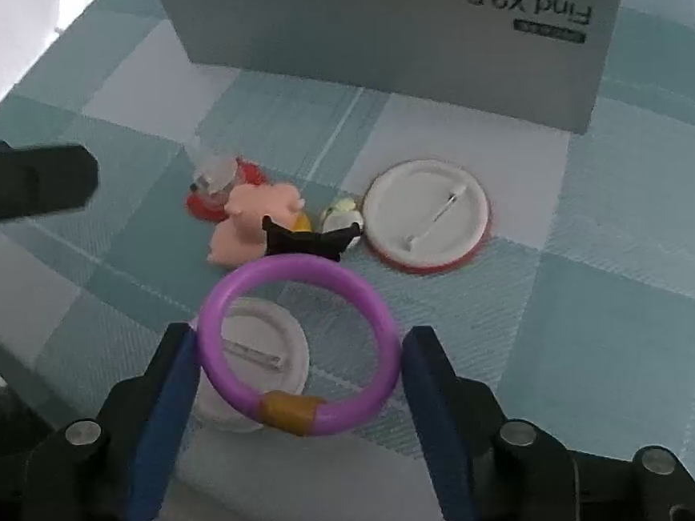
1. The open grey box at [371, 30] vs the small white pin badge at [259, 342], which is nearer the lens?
the small white pin badge
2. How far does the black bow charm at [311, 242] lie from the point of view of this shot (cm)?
13.9 cm
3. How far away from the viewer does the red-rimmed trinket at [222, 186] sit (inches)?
6.5 in
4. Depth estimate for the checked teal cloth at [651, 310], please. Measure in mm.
120 mm
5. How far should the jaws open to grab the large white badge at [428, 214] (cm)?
4.1 cm
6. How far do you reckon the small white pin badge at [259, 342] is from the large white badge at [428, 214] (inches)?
2.6 in
